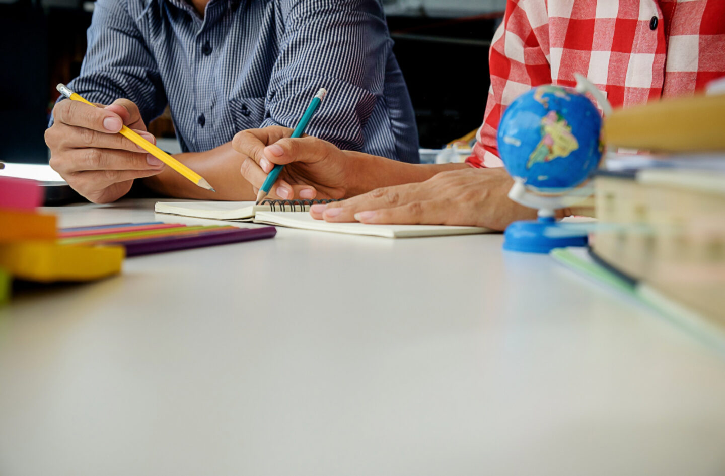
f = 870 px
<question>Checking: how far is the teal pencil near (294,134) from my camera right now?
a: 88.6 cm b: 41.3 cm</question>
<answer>a</answer>
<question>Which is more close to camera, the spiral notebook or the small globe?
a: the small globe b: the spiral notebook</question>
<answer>a</answer>
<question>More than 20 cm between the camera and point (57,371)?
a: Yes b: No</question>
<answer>a</answer>
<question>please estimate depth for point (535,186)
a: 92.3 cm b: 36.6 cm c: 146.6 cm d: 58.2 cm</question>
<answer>d</answer>
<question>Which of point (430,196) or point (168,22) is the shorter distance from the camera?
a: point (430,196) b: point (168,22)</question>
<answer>a</answer>
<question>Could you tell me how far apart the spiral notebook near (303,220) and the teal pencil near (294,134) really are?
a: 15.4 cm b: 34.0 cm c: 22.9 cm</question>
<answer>c</answer>
